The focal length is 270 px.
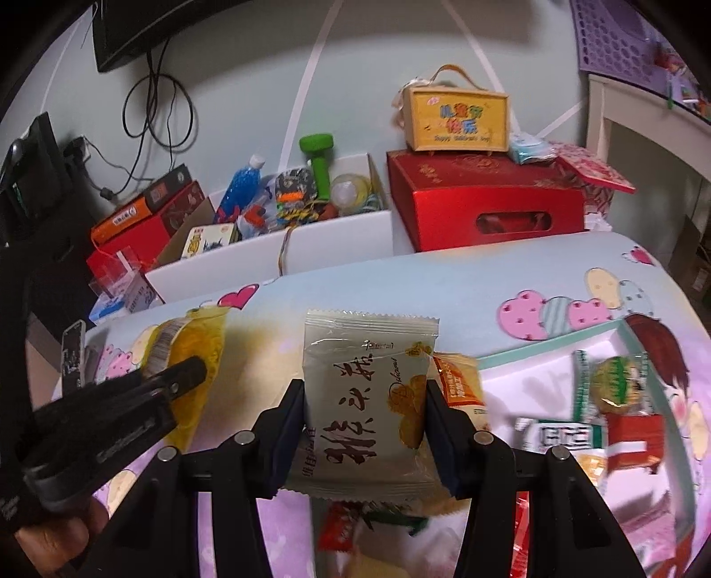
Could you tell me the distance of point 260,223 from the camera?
0.46 m

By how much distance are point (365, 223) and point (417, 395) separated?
26.8 cm

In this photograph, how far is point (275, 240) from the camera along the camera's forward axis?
336 millimetres

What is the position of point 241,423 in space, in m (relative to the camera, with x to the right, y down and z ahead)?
(-0.102, 0.094, 0.206)

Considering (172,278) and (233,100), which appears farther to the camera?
(233,100)

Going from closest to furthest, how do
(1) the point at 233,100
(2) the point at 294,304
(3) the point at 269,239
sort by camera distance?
(2) the point at 294,304
(3) the point at 269,239
(1) the point at 233,100

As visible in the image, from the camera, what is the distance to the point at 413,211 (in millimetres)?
369

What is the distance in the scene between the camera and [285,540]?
0.14m

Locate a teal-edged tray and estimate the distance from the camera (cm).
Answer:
(577,337), 18.3 cm

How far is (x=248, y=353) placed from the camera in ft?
0.84

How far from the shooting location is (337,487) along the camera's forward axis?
9.5cm

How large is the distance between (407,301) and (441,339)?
0.06 m

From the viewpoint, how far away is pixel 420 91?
1.164 feet

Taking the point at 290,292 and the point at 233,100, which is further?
the point at 233,100

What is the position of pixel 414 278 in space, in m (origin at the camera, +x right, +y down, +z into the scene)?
(0.060, -0.039, 0.294)

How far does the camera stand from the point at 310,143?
462 mm

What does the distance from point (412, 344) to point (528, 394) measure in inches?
5.36

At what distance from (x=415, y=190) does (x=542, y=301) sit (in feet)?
0.73
